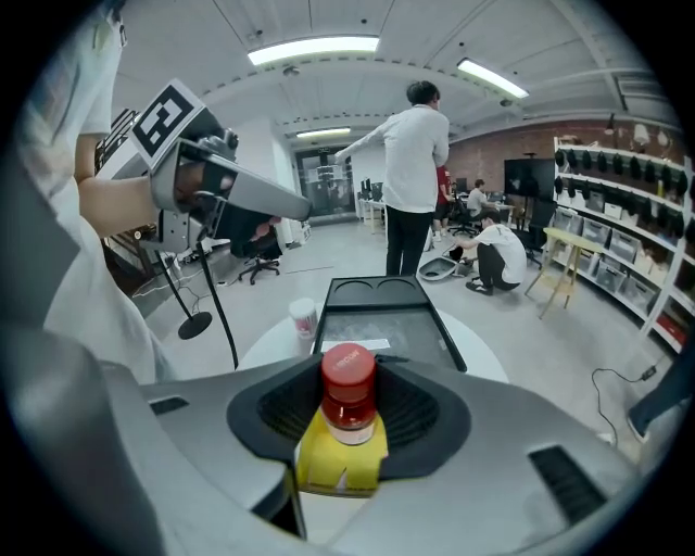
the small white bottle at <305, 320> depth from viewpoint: 0.31 m
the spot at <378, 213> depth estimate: 4.25 m
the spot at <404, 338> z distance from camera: 0.24 m
